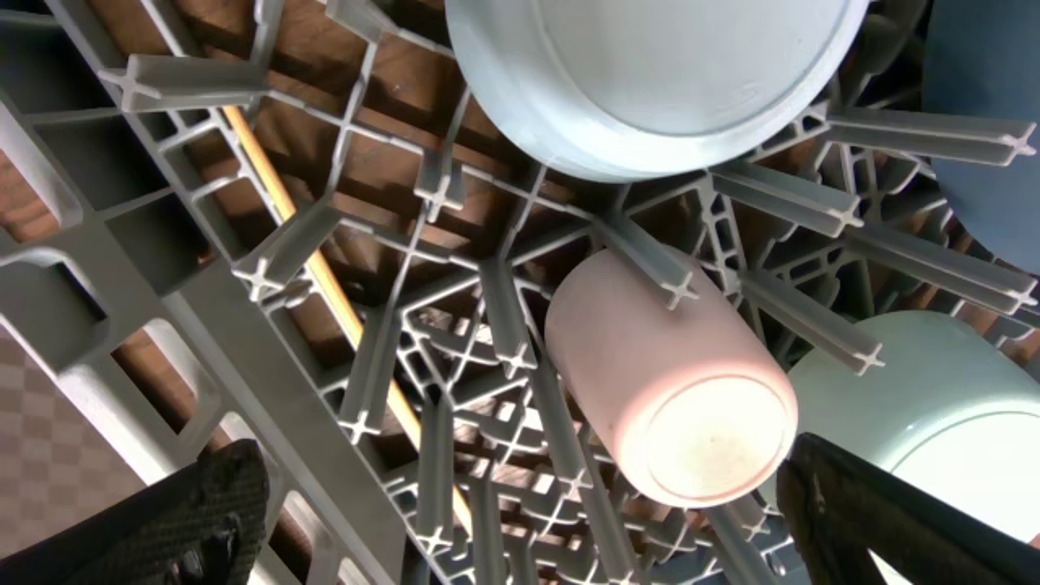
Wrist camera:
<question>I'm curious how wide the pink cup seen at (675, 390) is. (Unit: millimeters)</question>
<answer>About 59 millimeters</answer>
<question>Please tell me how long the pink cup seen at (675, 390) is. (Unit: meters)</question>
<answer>About 0.099 meters</answer>
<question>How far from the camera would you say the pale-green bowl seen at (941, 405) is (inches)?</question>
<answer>About 7.2 inches</answer>
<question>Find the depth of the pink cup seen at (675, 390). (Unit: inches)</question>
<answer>About 5.9 inches</answer>
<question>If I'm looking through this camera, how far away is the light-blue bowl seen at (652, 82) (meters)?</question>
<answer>About 0.131 meters</answer>
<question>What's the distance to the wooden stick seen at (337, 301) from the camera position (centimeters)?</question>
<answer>About 22.3 centimeters</answer>
